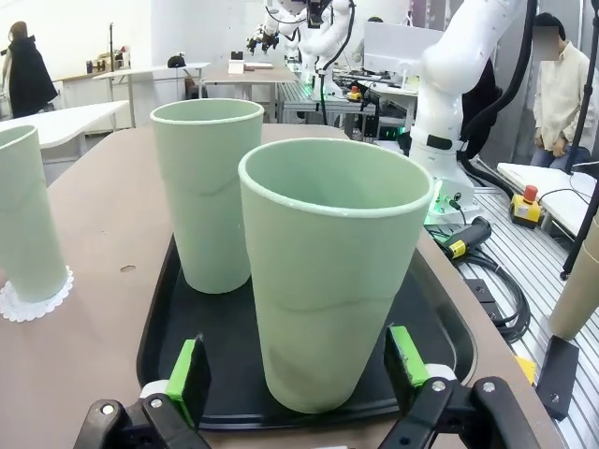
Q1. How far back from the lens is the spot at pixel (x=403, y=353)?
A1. 4.2 inches

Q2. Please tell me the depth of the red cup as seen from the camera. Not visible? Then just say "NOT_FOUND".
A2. NOT_FOUND

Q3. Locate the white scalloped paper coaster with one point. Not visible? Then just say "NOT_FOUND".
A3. (x=41, y=309)

